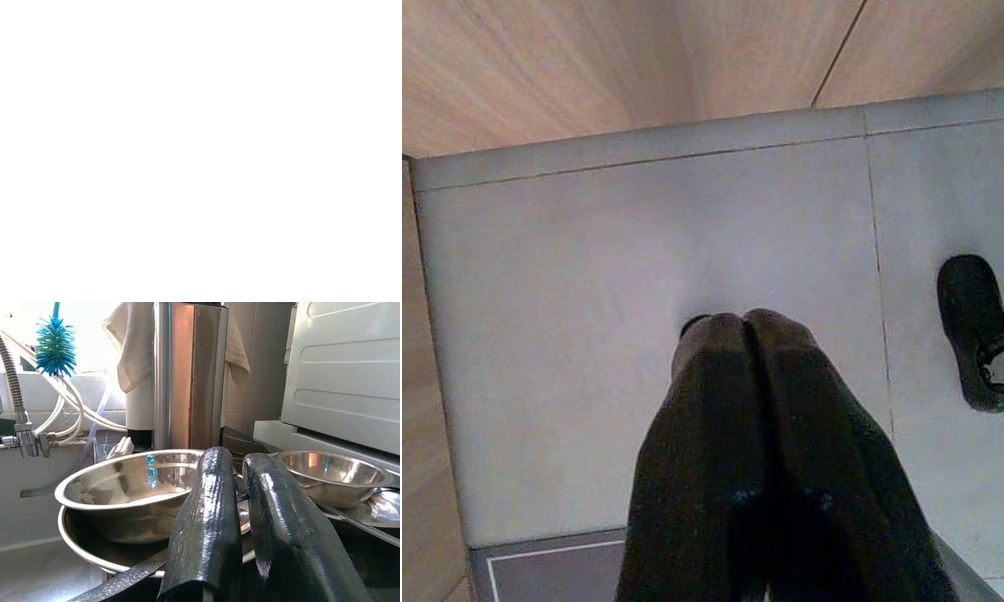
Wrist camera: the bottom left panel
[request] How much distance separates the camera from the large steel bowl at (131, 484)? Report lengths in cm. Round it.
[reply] 26 centimetres.
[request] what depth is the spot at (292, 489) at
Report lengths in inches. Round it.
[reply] 3 inches.
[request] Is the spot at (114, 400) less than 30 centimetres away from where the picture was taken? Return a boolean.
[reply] False
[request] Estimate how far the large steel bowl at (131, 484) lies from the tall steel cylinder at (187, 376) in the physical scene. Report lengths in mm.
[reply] 187 millimetres.
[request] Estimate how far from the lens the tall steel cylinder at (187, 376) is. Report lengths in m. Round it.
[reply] 0.37 metres.
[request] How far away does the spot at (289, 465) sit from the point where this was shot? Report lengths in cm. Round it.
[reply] 33 centimetres.
